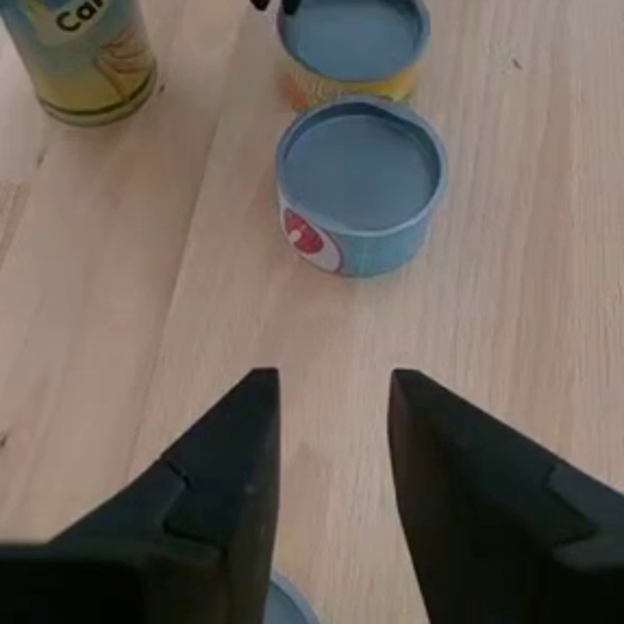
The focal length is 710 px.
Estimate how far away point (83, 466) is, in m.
0.30
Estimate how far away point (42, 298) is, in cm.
33.0
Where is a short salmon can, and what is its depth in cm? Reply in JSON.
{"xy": [353, 38], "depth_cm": 30.1}
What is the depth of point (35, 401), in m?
0.31
